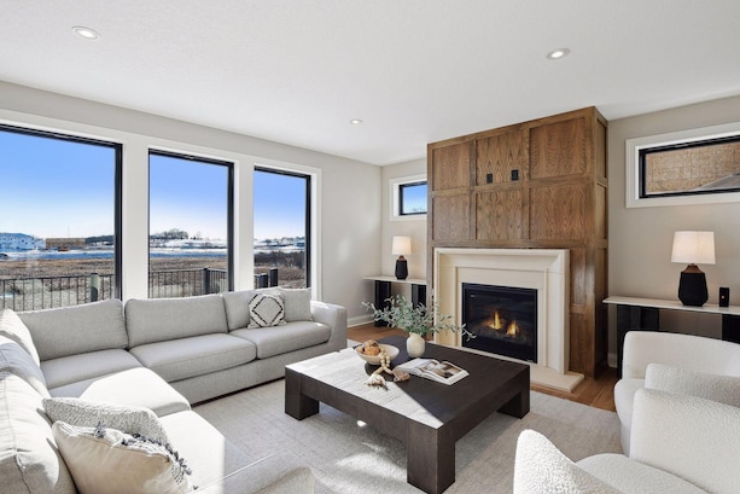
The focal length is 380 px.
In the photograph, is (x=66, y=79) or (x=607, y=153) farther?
(x=607, y=153)

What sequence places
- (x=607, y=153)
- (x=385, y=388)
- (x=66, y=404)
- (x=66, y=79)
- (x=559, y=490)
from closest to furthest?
(x=559, y=490)
(x=66, y=404)
(x=385, y=388)
(x=66, y=79)
(x=607, y=153)

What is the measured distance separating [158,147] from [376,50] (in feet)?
8.54

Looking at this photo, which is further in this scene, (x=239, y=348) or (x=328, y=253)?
(x=328, y=253)

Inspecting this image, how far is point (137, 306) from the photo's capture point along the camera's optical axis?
3.20m

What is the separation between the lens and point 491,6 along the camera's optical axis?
2.12m

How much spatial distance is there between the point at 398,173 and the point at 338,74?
324 cm

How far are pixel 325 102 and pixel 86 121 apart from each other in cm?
217

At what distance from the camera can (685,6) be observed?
6.97 feet

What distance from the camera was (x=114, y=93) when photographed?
3288 millimetres

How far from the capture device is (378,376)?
8.08ft

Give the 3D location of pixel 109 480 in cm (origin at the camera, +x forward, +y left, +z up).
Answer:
(101, 70, -62)

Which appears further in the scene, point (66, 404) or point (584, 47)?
point (584, 47)

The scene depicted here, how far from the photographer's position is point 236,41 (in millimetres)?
2458

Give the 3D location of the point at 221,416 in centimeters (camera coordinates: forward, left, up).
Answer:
(278, 109, -124)

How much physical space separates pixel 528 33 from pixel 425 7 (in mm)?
712

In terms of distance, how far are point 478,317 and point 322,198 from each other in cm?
261

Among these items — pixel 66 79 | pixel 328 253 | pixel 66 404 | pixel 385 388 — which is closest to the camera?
pixel 66 404

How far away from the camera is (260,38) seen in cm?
242

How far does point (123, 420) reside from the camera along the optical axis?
124 centimetres

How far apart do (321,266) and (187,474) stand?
4.15m

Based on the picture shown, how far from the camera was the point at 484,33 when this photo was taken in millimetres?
2381

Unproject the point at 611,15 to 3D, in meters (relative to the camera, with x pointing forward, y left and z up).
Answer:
(2.19, -1.37, 1.31)
